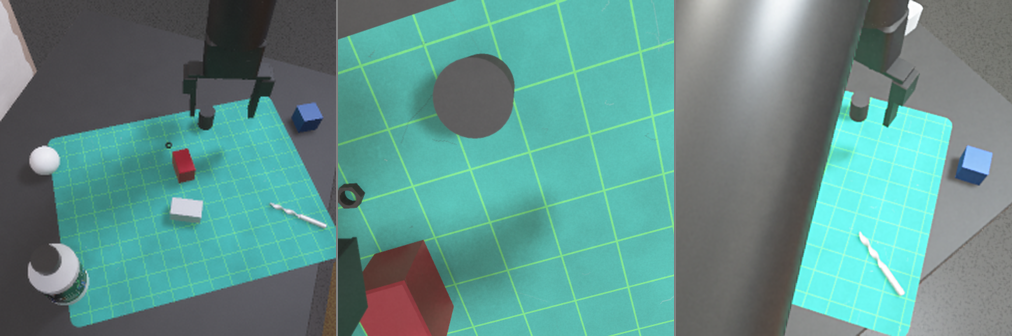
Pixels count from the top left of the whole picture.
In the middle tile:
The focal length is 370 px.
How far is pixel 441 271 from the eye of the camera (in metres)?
0.178

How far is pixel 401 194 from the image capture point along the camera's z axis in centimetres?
16.6

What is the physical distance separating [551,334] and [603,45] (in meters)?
0.141

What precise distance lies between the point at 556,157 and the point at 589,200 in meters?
0.026

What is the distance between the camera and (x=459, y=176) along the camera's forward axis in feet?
0.533

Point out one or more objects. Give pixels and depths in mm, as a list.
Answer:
- cylinder (474, 96): 116 mm
- block (405, 294): 144 mm
- nut (347, 201): 165 mm

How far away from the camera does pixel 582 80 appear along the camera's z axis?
14.7 cm

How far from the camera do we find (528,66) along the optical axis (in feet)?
0.480

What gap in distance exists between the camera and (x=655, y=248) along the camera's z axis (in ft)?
0.561

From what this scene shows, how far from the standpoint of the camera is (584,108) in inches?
5.95

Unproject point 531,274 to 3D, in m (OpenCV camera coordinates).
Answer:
(0.012, 0.051, 0.178)

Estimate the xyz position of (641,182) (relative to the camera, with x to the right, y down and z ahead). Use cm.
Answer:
(6.0, 0.6, 16.1)

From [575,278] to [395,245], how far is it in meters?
0.086

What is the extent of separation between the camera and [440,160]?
6.31 inches
